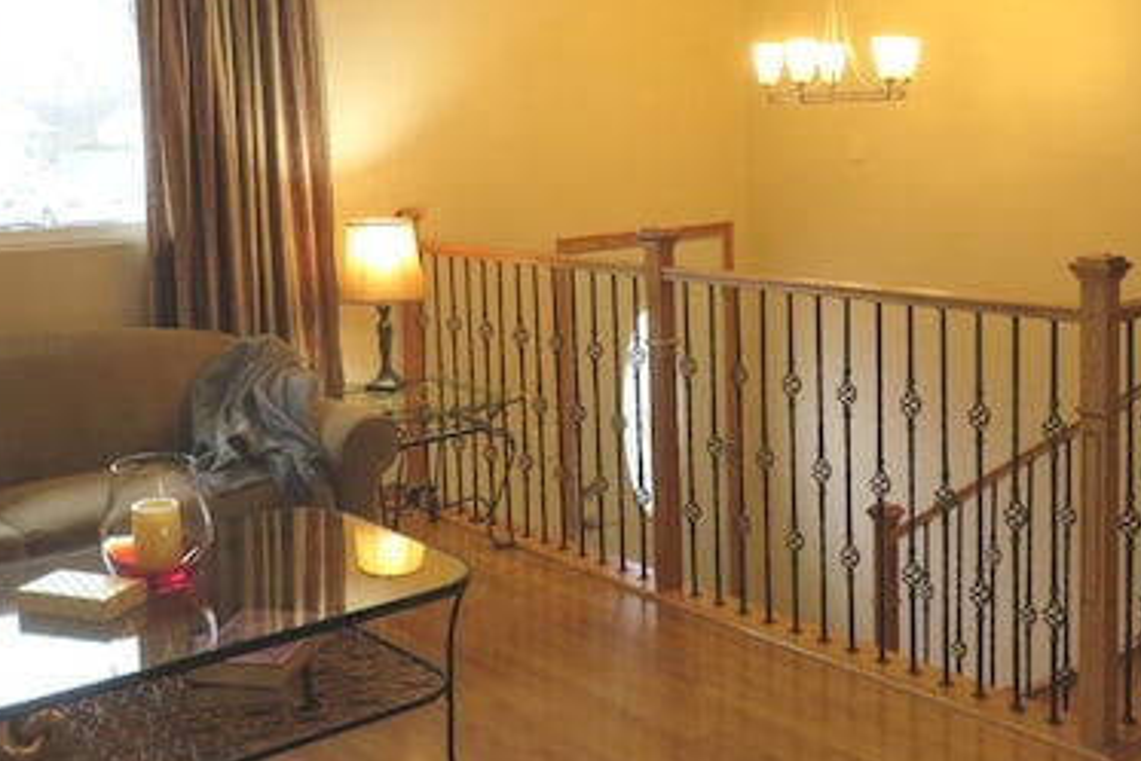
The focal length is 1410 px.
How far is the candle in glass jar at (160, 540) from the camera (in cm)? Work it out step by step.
Endpoints: (156, 497), (156, 574)
True size ≈ 15.7 cm
Size in pixels = 574 - 497 = 77 px
Distance = focal length · true size / size in pixels = 1410 · 15.7 / 77 = 287.5 cm
